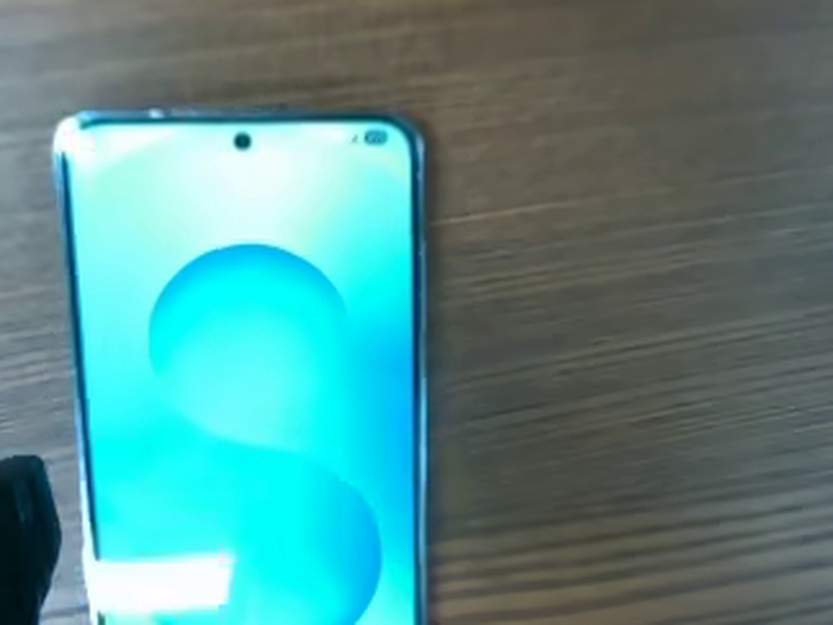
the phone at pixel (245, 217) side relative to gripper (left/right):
left
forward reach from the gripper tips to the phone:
0.077 m
